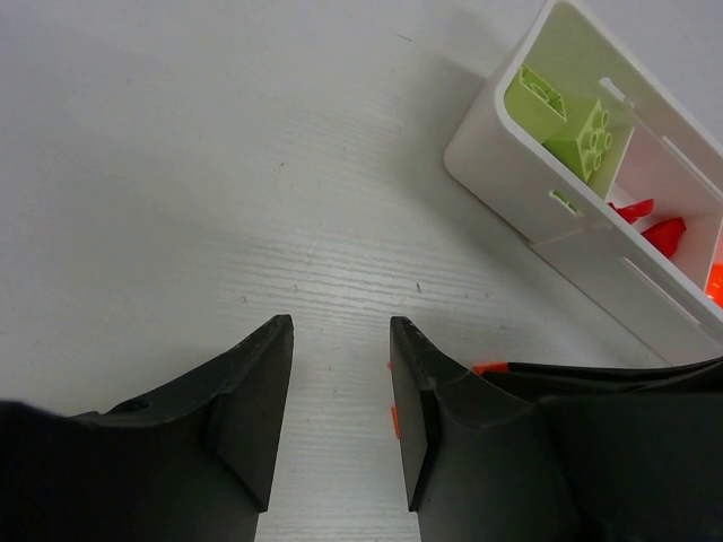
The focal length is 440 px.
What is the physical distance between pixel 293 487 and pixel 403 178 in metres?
0.161

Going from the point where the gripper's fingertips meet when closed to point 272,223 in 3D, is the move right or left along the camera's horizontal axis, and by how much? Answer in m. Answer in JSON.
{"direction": "left", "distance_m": 0.037}

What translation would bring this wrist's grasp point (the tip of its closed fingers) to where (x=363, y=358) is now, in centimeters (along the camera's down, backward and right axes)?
(2.3, -6.4, 0.5)

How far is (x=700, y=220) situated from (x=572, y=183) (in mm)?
151

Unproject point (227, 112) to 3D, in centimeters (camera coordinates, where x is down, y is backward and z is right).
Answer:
(-7.9, -20.9, -6.5)

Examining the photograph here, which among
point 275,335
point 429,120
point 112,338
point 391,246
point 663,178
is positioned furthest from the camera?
point 663,178

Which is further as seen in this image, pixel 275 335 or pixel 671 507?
pixel 275 335

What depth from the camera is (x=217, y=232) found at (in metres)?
0.198

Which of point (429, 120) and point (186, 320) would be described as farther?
point (429, 120)

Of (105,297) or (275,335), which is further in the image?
(105,297)

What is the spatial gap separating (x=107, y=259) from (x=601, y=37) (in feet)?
0.858

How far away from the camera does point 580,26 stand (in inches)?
8.96

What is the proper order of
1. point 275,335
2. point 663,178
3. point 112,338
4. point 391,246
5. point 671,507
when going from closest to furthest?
1. point 671,507
2. point 275,335
3. point 112,338
4. point 391,246
5. point 663,178

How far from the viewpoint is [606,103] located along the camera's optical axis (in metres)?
0.253

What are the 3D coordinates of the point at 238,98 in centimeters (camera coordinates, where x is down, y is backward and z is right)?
(-8.6, -21.3, -6.1)

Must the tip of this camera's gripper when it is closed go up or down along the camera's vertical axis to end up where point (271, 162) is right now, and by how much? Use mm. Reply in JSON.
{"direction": "up", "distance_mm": 72}

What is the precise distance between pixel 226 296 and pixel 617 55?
0.769ft

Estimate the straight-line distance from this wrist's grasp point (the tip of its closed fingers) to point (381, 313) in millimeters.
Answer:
73

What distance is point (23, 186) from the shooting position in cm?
17.3

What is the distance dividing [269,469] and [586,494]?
99 mm

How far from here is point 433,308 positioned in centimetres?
23.3

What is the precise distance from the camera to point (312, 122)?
225 millimetres

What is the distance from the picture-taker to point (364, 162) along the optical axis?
0.763ft

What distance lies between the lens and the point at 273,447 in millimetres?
121

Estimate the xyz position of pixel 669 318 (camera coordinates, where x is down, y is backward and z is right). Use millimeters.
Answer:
(23, -247, 172)

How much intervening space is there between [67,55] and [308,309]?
15.1 cm

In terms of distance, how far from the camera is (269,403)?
0.113m
